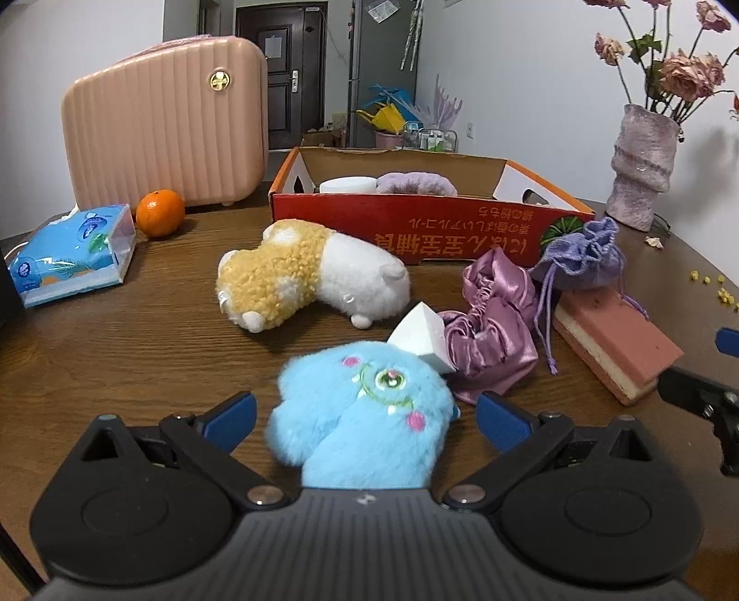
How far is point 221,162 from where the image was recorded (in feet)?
1.274

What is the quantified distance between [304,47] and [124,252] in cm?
459.9

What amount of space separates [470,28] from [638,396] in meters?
2.099

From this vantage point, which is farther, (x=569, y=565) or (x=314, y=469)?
(x=314, y=469)

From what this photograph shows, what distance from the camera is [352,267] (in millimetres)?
232

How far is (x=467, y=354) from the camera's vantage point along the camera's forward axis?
16.3 cm

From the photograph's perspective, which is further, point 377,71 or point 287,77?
point 287,77

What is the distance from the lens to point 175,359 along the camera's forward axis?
0.689 feet

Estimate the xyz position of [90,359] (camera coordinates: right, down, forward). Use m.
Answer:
(-0.211, 0.038, 0.199)

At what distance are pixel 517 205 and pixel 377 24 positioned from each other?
9.499 ft

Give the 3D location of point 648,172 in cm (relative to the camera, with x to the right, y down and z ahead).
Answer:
(51.4, -25.0, 43.8)

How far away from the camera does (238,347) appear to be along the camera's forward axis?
0.224 meters

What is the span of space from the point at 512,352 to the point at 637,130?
1.961 ft

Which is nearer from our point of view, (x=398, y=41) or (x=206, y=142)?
(x=206, y=142)

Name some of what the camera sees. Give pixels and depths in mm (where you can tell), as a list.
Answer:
- pink satin pouch [494,333]: 166 mm
- red cardboard box [416,227]: 295 mm
- yellow-and-white plush [314,273]: 236 mm
- fluffy light-blue plush [365,412]: 122 mm
- pink suitcase [166,125]: 338 mm
- purple fluffy band [416,183]

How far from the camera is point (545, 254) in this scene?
225 mm

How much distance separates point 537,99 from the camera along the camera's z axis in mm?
1050

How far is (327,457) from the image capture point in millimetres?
112
